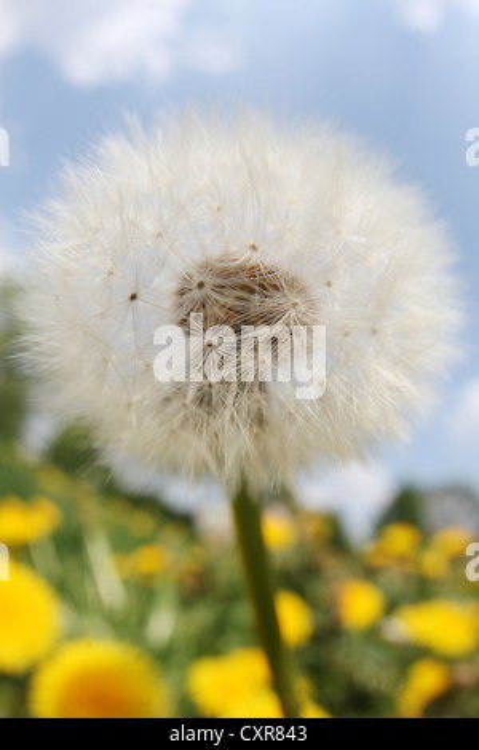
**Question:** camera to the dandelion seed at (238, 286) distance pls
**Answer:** 10.9 centimeters

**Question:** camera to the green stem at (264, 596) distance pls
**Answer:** 10.9 centimeters

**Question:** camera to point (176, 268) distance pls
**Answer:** 11.3 centimeters

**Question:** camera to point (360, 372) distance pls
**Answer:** 11.2 centimeters

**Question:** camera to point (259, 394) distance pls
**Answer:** 10.9 centimeters

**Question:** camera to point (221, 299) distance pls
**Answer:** 10.8 centimeters

